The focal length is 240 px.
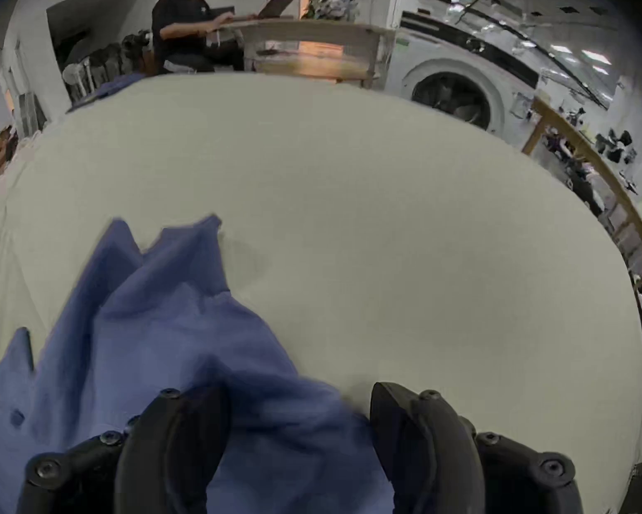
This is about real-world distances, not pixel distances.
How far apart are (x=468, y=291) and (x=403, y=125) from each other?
28.4cm

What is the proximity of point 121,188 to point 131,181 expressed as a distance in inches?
0.53

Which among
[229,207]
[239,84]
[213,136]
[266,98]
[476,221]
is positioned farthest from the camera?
[239,84]

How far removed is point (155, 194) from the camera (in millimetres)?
181

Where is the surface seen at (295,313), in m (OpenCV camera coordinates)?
(-0.015, 0.033, 0.133)

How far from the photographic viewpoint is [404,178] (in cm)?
22.8

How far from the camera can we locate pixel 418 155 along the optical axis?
0.27 meters

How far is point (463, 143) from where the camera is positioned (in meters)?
0.33

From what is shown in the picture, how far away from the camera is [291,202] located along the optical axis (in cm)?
18.6

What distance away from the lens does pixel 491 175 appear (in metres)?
0.28

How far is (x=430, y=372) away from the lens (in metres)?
0.12

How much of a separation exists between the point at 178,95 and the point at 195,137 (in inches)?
10.85

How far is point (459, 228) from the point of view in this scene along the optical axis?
19.6cm

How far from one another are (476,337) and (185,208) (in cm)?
24.4

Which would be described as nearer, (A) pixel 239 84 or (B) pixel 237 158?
(B) pixel 237 158

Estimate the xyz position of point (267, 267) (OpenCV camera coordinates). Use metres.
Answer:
(-0.034, 0.006, 0.149)

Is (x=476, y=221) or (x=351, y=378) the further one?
(x=476, y=221)

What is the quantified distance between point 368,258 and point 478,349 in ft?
0.34

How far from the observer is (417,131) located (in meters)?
0.32

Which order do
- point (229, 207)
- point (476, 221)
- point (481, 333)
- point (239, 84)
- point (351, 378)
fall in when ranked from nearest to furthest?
1. point (351, 378)
2. point (481, 333)
3. point (229, 207)
4. point (476, 221)
5. point (239, 84)

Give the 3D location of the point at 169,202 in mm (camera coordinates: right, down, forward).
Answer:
(-132, -52, 176)

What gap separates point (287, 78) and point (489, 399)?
2.108ft
